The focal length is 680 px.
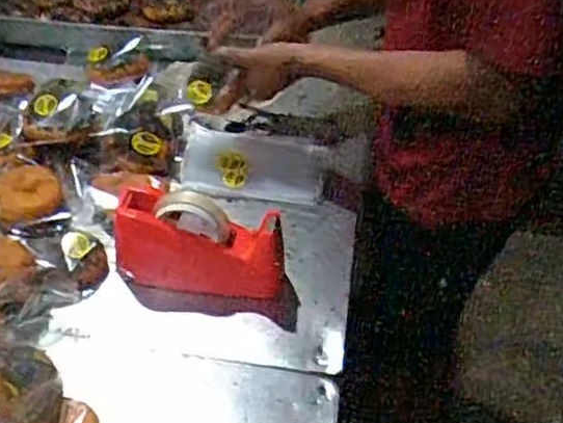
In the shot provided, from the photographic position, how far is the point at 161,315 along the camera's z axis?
0.81 meters

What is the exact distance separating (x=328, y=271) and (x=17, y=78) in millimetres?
599

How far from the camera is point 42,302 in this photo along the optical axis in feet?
2.51

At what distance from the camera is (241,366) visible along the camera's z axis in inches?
29.90

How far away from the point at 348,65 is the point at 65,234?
1.380 feet

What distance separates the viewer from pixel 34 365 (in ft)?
2.18

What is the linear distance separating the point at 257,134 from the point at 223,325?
0.35 meters

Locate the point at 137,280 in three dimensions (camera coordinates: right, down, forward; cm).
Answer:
(-17.1, 8.2, 81.0)

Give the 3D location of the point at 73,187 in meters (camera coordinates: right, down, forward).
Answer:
(-0.277, -0.032, 0.904)

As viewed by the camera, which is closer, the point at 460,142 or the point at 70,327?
the point at 70,327

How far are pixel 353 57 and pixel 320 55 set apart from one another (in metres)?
0.04

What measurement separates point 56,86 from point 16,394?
61.6 cm

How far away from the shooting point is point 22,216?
0.84 metres

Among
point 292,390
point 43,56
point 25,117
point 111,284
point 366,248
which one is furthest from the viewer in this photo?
point 43,56

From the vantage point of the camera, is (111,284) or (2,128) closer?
(111,284)

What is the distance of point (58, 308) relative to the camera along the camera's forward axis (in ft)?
2.54

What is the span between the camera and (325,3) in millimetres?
1045

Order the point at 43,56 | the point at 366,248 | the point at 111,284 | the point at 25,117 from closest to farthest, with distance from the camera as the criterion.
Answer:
the point at 366,248, the point at 111,284, the point at 25,117, the point at 43,56

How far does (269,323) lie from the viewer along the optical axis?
80.1 centimetres

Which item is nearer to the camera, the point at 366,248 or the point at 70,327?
the point at 366,248

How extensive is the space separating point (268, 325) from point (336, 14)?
1.738ft

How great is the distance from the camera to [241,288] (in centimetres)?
80.3

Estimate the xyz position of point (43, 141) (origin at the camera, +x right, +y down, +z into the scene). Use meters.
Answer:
(-0.322, -0.094, 0.917)
